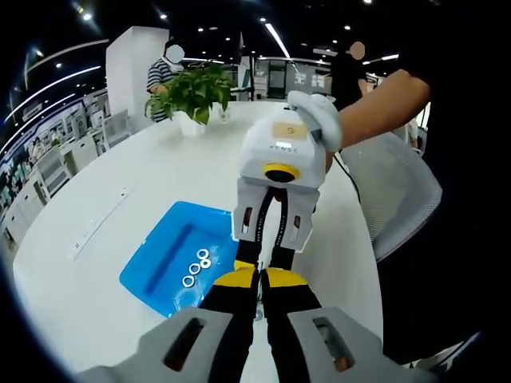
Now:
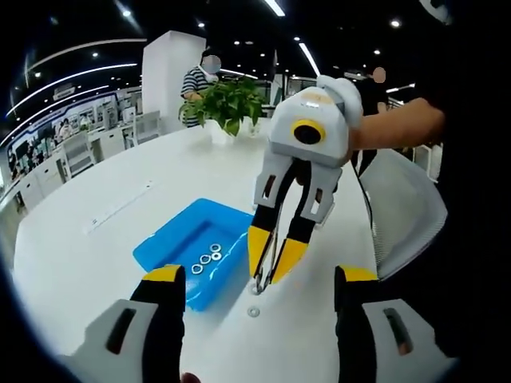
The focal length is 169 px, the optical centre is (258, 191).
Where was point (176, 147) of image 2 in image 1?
[146, 145]
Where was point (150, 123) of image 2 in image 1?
[119, 123]
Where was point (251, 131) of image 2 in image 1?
[222, 116]
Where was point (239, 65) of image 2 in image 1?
[204, 52]
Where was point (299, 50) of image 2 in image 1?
[265, 31]
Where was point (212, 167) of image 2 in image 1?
[186, 162]
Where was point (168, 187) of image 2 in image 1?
[143, 192]
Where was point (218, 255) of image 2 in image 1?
[207, 262]
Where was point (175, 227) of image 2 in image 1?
[156, 239]
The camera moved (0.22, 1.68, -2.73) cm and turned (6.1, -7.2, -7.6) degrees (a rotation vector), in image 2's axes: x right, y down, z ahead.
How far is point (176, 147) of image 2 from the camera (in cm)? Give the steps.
Match in image 1: (146, 145)
Lens distortion: too large to triangulate
Depth ≈ 76.1 cm
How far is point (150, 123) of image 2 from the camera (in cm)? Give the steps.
Match in image 1: (119, 123)
Lens distortion: too large to triangulate
Depth ≈ 207.5 cm
